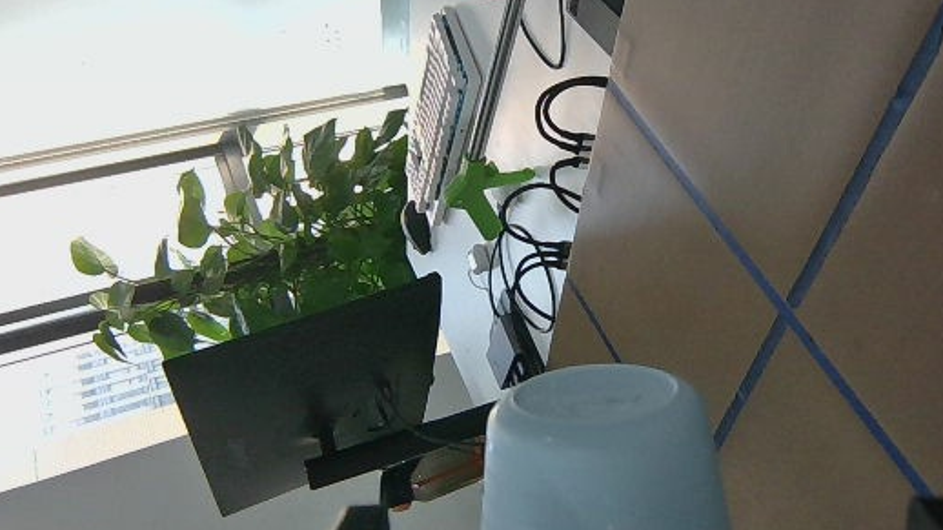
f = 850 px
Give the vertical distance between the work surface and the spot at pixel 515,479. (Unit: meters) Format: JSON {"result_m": 0.260}
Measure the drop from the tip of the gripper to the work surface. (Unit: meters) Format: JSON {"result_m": 0.252}
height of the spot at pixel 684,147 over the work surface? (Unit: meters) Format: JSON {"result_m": 0.000}
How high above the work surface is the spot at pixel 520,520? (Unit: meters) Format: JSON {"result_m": 0.262}
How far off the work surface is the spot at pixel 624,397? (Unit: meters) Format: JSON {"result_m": 0.229}
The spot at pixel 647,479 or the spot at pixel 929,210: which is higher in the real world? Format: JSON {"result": "spot at pixel 647,479"}
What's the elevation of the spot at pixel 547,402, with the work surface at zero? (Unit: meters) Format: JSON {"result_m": 0.245}
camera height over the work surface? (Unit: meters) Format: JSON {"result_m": 0.314}
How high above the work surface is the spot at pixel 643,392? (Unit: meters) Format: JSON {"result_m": 0.224}
